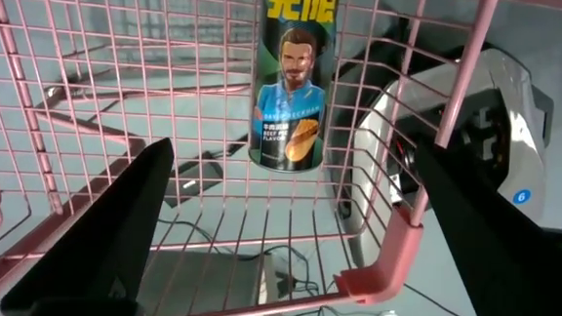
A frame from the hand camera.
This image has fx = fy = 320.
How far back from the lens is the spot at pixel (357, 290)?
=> 27.1 centimeters
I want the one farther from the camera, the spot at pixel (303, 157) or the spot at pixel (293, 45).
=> the spot at pixel (303, 157)
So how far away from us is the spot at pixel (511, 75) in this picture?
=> 75.6 centimeters
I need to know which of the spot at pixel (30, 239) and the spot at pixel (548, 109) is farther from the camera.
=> the spot at pixel (548, 109)
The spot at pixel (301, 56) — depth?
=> 22.3 centimeters
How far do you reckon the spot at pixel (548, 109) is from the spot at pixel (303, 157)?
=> 91.6 centimeters
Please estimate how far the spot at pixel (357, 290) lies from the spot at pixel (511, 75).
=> 74.7 centimeters
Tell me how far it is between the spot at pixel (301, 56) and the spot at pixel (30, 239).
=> 34.0 centimeters
